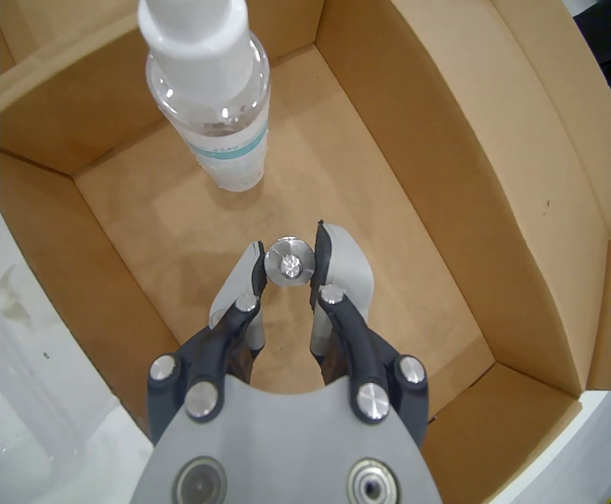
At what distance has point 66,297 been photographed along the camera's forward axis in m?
0.095

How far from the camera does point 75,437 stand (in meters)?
0.155

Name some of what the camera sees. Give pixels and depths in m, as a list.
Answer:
- white cap (215,95): 0.065 m

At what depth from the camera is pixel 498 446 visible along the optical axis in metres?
0.135

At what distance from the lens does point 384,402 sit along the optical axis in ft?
0.179

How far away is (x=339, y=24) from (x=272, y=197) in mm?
120

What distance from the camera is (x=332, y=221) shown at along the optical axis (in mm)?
171

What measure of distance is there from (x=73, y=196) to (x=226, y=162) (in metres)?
0.121

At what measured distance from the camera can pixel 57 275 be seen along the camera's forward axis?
0.098 meters

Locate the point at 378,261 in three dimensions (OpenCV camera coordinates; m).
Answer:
(0.064, 0.013, 0.175)

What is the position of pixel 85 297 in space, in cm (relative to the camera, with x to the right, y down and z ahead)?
(-10.1, 2.5, 10.6)

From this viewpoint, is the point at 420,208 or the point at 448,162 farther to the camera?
the point at 420,208

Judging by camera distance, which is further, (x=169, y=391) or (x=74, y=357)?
(x=74, y=357)

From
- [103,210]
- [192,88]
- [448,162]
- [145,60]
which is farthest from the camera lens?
[103,210]

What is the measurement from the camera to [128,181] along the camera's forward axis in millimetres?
154

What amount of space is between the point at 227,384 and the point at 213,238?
0.114 meters

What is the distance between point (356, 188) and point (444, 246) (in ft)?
0.272

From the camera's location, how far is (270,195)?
164 mm
